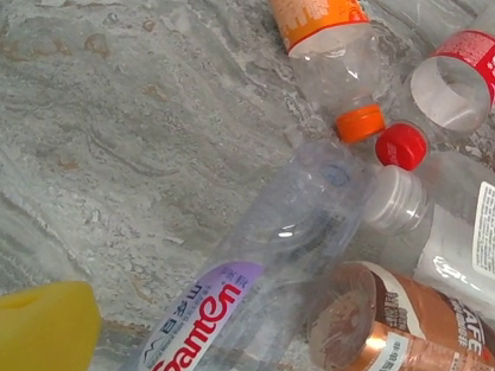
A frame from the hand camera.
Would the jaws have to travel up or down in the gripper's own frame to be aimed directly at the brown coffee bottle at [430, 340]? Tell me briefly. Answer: Shift down.
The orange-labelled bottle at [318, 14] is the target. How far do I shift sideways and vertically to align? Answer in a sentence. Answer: The horizontal and vertical correction to target the orange-labelled bottle at [318, 14] is 0.004 m to the left and 0.013 m up.
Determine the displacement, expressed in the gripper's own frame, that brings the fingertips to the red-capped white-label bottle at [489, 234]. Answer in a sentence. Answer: It's 0.100 m to the right, 0.103 m down and 0.157 m forward.
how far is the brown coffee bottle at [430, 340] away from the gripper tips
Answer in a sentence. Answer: Distance from the claw tips to the brown coffee bottle at [430, 340] is estimated at 0.150 m.
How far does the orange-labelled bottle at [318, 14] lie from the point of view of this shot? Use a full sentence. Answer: The distance between the camera and the orange-labelled bottle at [318, 14] comes out to 0.294 m.
